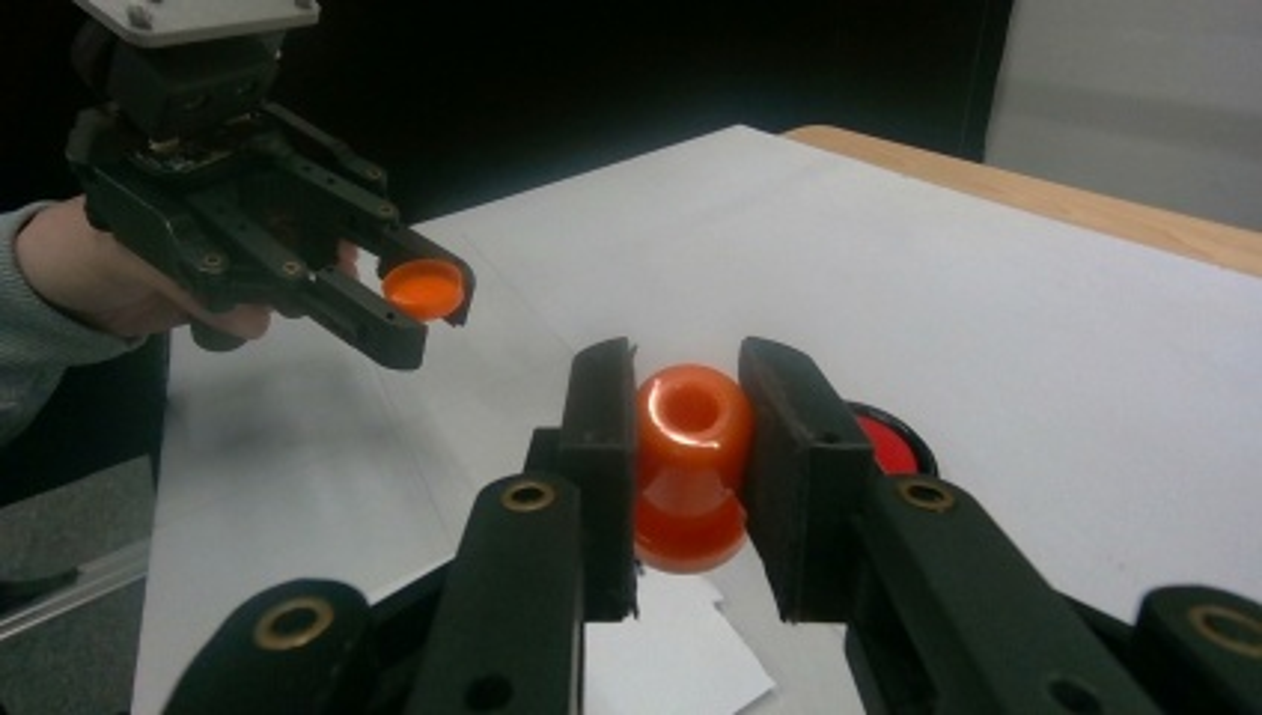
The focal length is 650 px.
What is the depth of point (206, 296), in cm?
20.1
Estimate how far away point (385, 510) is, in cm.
26.2
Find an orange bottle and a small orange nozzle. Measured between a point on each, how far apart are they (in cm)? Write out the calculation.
Orange bottle: at (694, 409), depth ≈ 9.2 cm
Small orange nozzle: at (424, 287), depth ≈ 22.1 cm
Offset across the image ≈ 8.5 cm
Depth offset = 22.1 - 9.2 = 12.9 cm
Straight-line distance = √(offset across the image² + depth offset²) = √(8.5² + 12.9²) = 15.4 cm
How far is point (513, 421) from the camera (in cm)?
29.9
